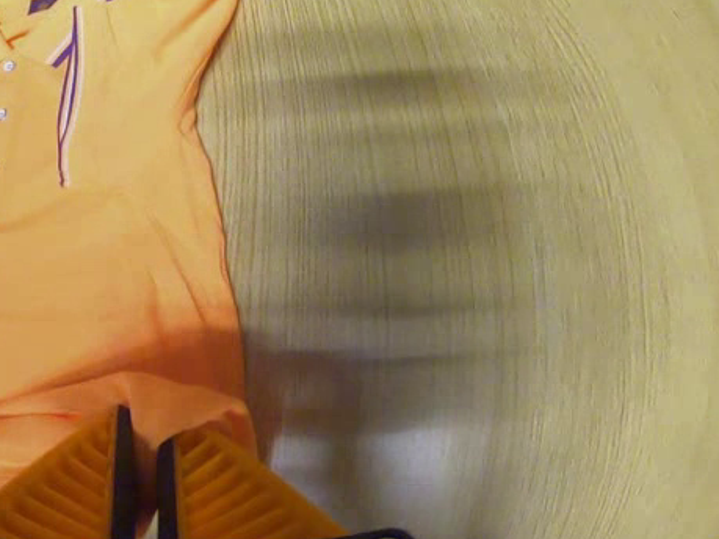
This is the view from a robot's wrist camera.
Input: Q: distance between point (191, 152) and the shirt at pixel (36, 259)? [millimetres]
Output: 108
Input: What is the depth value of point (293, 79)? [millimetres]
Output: 258
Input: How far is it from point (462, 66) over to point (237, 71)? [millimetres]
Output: 131
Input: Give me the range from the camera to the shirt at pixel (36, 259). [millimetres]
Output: 227
